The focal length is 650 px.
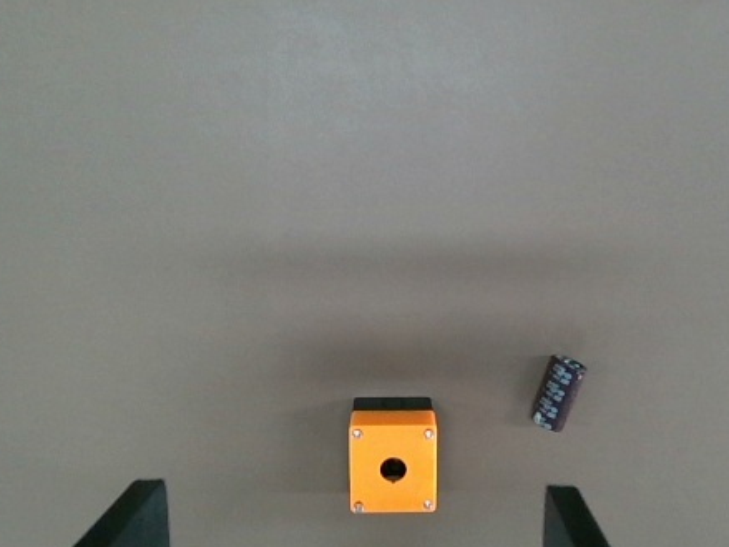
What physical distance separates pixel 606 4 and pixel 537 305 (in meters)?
0.258

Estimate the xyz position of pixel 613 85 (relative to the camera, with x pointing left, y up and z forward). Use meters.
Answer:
(-0.209, 0.157, 0.523)

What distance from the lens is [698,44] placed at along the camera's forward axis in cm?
51.4

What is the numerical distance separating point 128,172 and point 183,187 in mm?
47

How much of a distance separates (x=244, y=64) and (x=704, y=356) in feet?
1.573

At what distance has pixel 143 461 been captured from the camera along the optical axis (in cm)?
60.7

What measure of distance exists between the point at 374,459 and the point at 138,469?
231 millimetres

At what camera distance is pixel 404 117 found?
535mm

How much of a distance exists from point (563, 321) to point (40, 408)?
0.479 meters

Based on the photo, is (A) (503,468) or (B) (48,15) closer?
(B) (48,15)

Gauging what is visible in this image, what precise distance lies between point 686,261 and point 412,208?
0.814 feet

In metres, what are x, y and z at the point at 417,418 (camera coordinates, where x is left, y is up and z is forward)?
(-0.046, -0.123, 0.546)

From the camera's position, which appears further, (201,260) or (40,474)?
(40,474)

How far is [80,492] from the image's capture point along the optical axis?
616 millimetres

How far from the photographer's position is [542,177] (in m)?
0.541

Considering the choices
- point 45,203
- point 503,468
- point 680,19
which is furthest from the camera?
point 503,468

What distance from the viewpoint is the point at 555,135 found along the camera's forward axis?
1.749 ft

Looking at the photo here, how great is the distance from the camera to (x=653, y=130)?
20.84 inches

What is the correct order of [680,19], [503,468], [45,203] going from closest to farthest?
[680,19], [45,203], [503,468]

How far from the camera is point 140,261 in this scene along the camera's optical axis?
56.8cm

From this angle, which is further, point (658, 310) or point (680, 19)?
point (658, 310)

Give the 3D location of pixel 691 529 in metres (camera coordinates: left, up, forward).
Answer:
(-0.318, -0.249, 0.604)

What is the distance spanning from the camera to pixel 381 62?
1.727 ft
